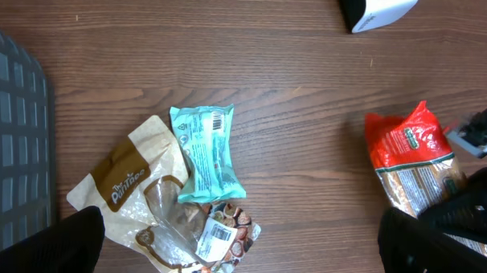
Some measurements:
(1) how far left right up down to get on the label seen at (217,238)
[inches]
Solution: left: 0.9 in; down: 7.0 in
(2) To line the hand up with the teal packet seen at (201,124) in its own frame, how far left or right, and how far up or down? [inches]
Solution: left: 1.8 in; down: 2.7 in
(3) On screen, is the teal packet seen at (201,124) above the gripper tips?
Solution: yes
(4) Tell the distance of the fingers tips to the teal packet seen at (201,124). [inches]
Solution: 9.7 in
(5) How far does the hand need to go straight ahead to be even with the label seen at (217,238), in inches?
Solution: 5.8 in
